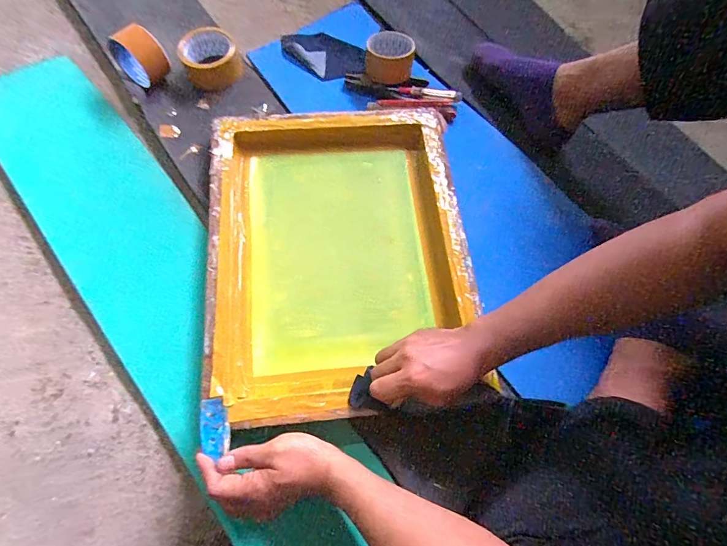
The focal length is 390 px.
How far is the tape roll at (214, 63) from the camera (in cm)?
66.9
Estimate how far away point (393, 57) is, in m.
0.671
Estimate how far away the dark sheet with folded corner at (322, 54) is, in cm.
70.9
